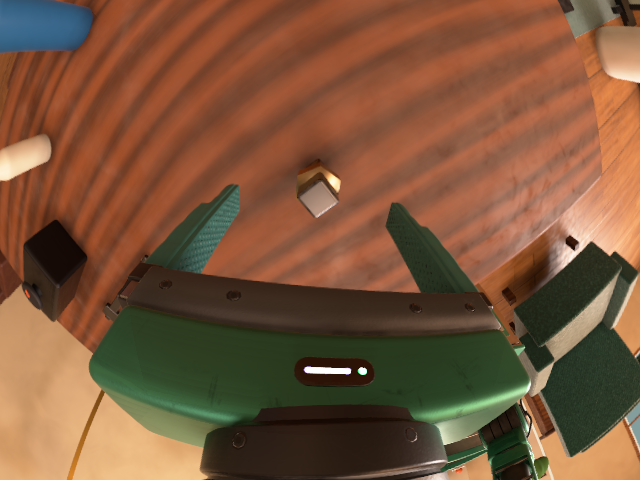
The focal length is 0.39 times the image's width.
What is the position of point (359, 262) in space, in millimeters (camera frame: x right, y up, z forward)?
(49, -28, 305)

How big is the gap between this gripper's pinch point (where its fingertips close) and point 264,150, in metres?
0.085

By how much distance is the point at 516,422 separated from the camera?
0.340 meters

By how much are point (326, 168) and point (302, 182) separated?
24mm

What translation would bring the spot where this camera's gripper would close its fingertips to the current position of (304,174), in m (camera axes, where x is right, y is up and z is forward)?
(-0.008, 0.023, -0.014)

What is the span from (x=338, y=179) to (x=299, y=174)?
0.032 metres

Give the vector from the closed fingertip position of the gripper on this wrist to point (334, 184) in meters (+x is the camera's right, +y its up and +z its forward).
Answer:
(0.016, 0.015, -0.012)

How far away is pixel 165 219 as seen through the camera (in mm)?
267

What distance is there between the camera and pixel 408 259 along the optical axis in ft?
0.529

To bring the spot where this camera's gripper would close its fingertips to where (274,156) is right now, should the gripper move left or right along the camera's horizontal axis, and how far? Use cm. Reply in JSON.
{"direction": "left", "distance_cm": 4.2}

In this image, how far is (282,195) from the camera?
0.259m

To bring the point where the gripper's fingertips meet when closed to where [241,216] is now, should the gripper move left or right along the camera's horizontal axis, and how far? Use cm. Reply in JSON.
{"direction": "left", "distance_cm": 8.4}

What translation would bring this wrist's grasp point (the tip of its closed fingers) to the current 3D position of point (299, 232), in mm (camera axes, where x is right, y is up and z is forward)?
(-19, -21, 76)

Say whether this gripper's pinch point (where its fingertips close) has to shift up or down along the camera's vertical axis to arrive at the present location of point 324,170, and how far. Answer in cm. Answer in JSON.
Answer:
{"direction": "up", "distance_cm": 2.6}

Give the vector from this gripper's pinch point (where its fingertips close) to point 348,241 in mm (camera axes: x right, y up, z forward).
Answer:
(37, -31, 83)

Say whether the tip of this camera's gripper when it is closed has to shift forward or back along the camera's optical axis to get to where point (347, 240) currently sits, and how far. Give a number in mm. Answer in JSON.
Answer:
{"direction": "forward", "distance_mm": 82}

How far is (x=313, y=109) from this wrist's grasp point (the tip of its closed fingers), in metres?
0.096

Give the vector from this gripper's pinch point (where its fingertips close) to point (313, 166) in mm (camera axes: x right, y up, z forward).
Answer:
(-1, 31, -8)

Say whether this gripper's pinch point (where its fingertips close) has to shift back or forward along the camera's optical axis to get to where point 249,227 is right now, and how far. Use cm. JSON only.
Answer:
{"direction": "forward", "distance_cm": 7.1}
